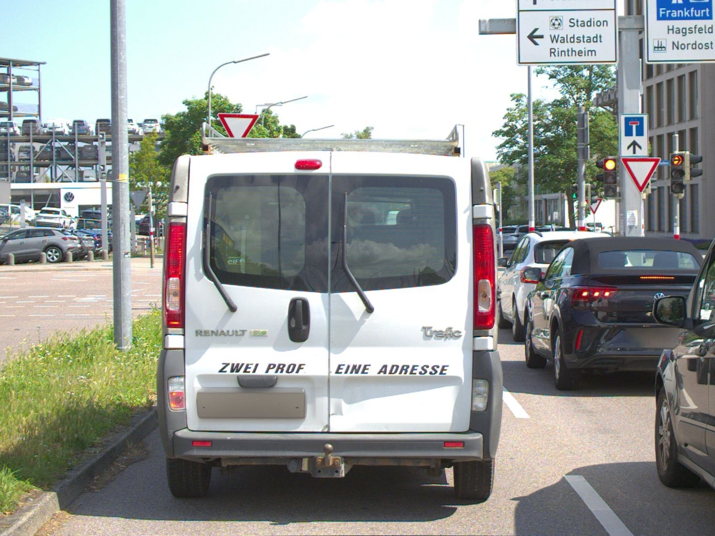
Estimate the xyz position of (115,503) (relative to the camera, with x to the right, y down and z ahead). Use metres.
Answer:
(-1.36, 1.32, 8.66)

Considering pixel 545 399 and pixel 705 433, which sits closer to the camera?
pixel 705 433

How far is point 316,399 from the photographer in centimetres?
798

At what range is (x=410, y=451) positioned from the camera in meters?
7.94

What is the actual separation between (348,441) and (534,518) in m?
1.14

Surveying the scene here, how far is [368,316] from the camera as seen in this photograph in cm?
798

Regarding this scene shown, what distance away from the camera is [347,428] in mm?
8017

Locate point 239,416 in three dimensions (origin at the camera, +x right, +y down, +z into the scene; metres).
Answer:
(-0.62, 0.78, 8.07)

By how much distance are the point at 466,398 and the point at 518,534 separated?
755 mm

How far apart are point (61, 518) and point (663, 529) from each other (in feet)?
10.3

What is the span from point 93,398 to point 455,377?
14.2ft

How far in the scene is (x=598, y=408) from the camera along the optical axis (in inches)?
535

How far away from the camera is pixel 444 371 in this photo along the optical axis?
802 cm

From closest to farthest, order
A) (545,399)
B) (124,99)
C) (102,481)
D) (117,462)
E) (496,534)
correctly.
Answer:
(496,534), (102,481), (117,462), (545,399), (124,99)

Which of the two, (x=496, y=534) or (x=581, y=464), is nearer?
(x=496, y=534)

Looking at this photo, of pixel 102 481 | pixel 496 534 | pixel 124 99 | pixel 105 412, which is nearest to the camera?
pixel 496 534

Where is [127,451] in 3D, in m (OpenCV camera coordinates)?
(-1.52, 1.20, 10.15)

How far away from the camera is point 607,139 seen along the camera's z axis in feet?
240

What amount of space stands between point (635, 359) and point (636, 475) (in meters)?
4.63

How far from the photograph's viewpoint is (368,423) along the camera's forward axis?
26.3 feet

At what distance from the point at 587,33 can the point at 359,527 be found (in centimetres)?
2469

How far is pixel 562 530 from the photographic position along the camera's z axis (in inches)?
313
